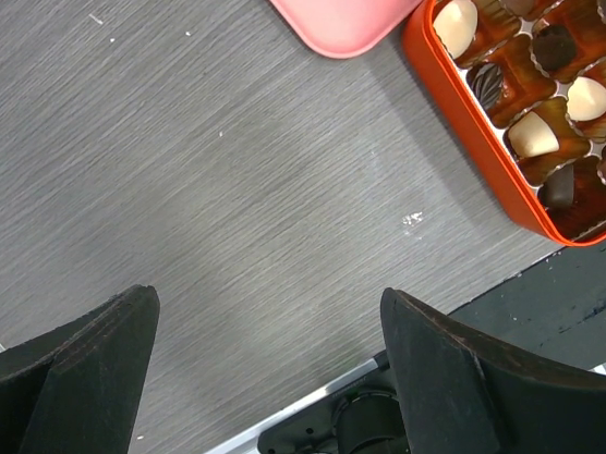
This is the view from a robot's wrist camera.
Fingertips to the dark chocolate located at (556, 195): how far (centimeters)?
roughly 24.0 cm
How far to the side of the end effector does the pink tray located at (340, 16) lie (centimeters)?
Just about 4.8 cm to the right.
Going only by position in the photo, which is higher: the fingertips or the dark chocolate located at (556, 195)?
The dark chocolate located at (556, 195) is higher in the photo.
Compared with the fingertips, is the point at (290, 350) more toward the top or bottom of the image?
The point at (290, 350) is closer to the bottom edge than the fingertips.
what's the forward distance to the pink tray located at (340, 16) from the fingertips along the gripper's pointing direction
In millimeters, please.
222 mm forward.
